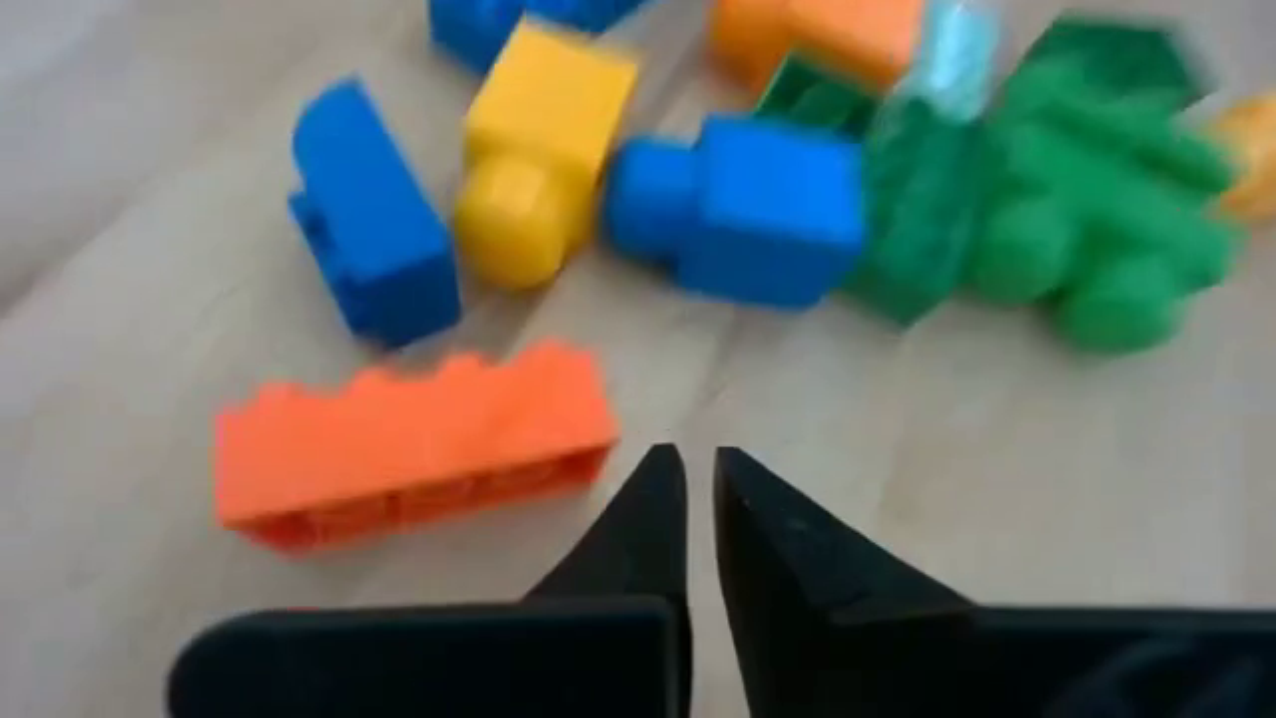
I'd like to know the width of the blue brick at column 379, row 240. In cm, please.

about 2.4 cm

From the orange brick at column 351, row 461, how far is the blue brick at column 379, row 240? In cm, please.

about 4.5 cm

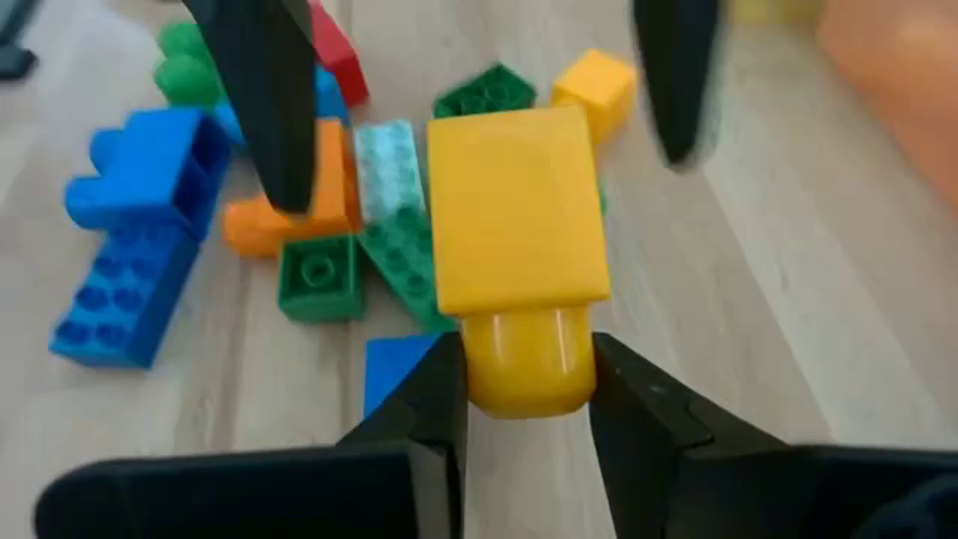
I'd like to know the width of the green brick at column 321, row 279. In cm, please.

about 3.5 cm

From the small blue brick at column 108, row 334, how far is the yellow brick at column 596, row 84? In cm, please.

about 24.8 cm

